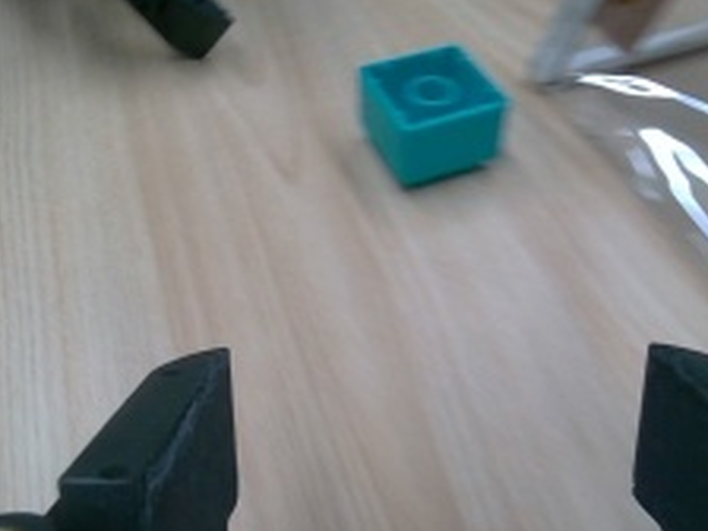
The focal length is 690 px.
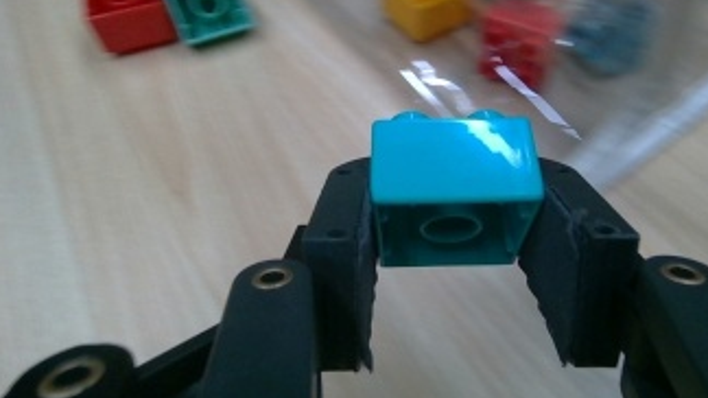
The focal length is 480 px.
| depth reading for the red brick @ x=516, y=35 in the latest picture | 195 mm |
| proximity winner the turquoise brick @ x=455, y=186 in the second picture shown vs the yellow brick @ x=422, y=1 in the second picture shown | The turquoise brick |
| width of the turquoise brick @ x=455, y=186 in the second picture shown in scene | 28 mm |
